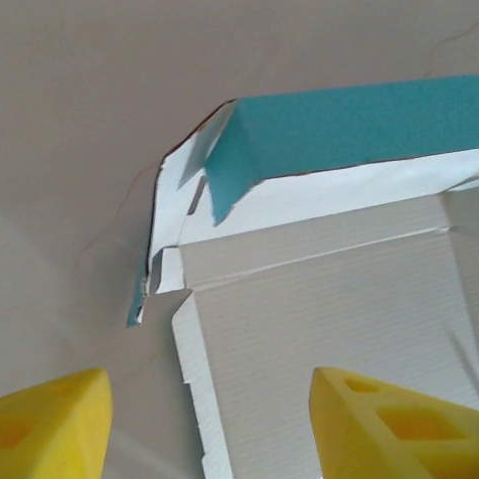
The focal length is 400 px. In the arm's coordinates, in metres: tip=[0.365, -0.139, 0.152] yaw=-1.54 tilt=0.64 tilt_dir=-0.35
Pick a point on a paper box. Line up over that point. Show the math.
Paper box: pixel (334, 303)
Where the gripper would land: (146, 337)
Offset right in the image: about 0.118 m
Offset up in the image: about 0.016 m
Image right, in the arm's axes = (cos(yaw), sin(yaw)) = (cos(-1.54), sin(-1.54)) = (0.031, -1.000)
Image up, in the arm's axes = (-sin(yaw), cos(yaw)) = (1.000, 0.031)
Move = offset right * image right + offset up * image up = 0.118 * (0.031, -1.000) + 0.016 * (1.000, 0.031) = (0.020, -0.118) m
Goal = tip + move = (0.365, -0.139) + (0.020, -0.118) = (0.385, -0.257) m
Length of the move = sqrt(0.020^2 + (-0.118)^2) = 0.120 m
Lined up to begin with (within 0.02 m)? 0.120 >= 0.02, so no
